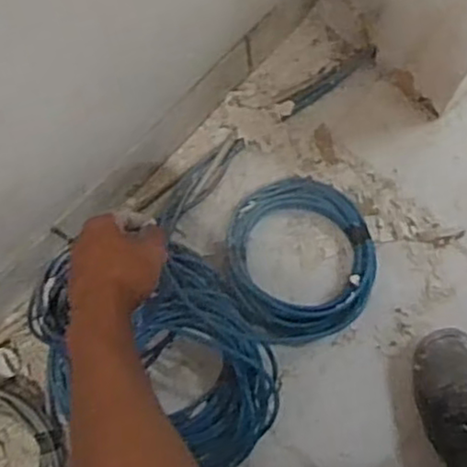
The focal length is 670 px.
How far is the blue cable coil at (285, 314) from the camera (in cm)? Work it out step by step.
Edge pixels: (299, 176), (299, 345)
Real size ~ 19.4 cm
Size in pixels = 345 - 176 = 169 px
Depth = focal length * real size / size in pixels = 670 * 19.4 / 169 = 76.9 cm
